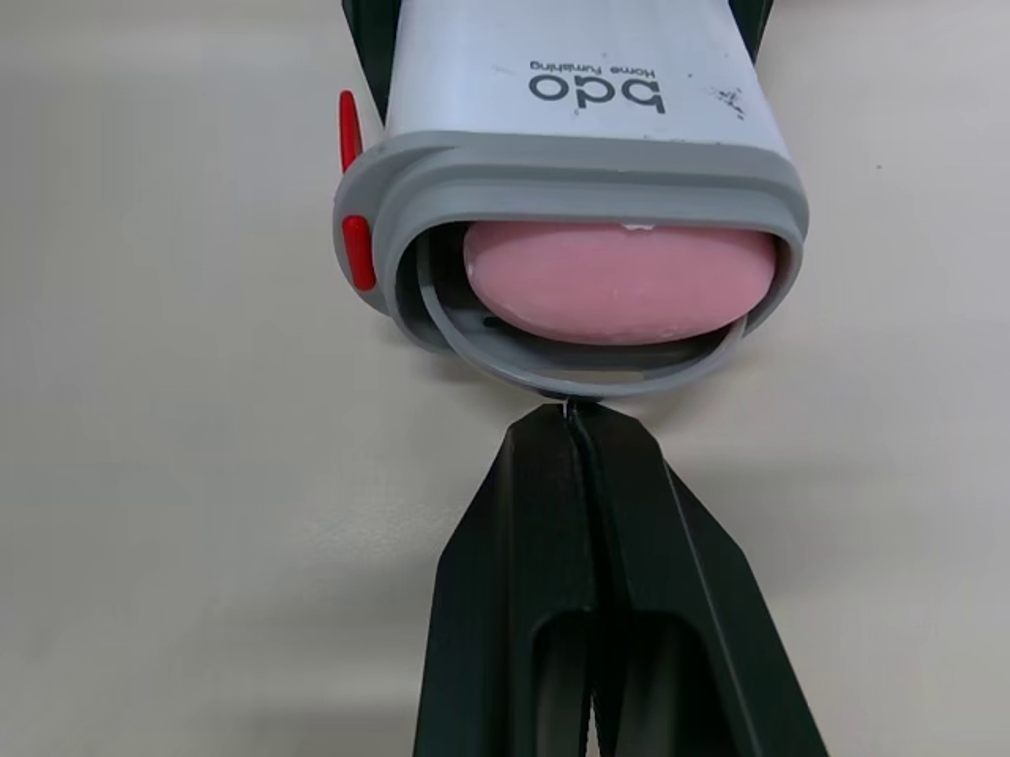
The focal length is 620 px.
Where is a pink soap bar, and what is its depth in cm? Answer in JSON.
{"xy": [570, 283], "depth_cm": 8.7}
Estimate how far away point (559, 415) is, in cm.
9.2
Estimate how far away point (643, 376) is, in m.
0.099
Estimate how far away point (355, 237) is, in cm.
9.2
